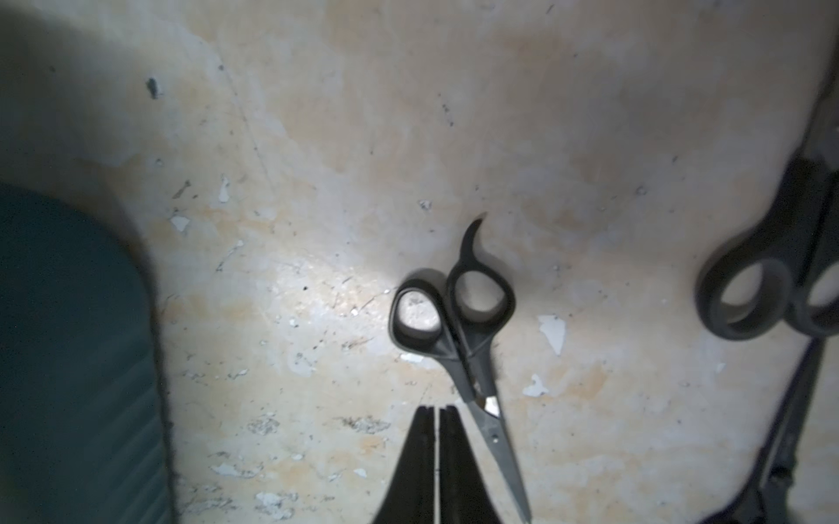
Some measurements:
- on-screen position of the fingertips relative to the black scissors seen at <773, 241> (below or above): Below.
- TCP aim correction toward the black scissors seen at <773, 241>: 0.128 m right, then 0.045 m up.
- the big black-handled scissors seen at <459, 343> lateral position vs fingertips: 0.014 m right.
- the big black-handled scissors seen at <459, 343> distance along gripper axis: 0.038 m.
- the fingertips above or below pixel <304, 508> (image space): Above.
